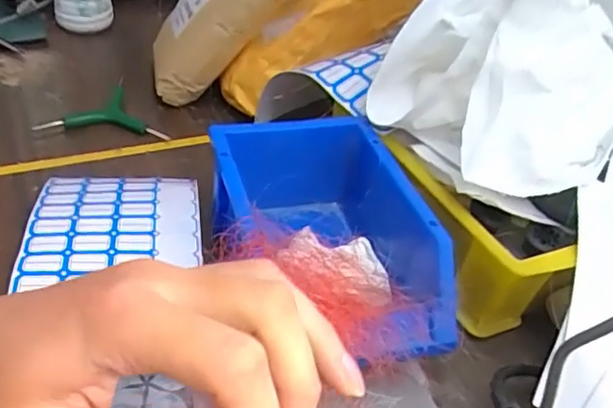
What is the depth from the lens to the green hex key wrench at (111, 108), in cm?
55.0
